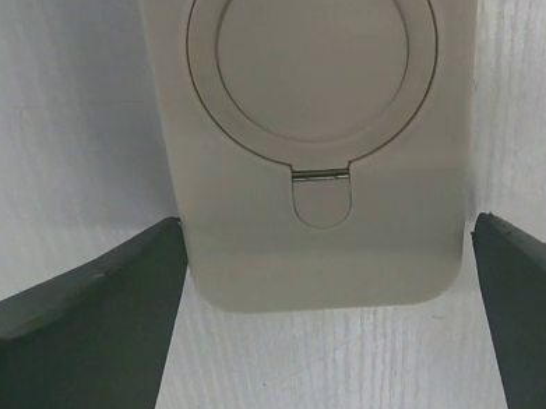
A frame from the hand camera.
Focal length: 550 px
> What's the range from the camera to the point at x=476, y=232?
It's 14.4 centimetres away.
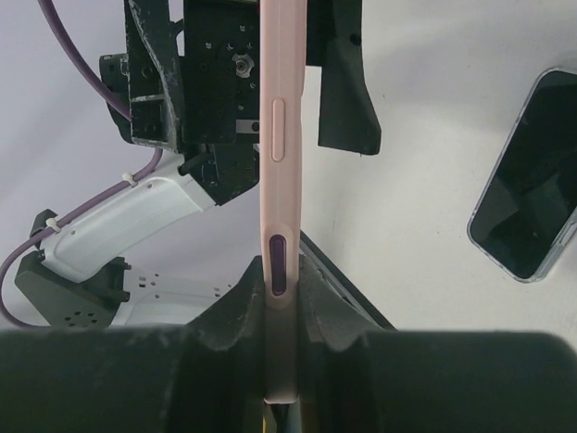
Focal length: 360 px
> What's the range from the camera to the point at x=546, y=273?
It's 26.8 centimetres away.
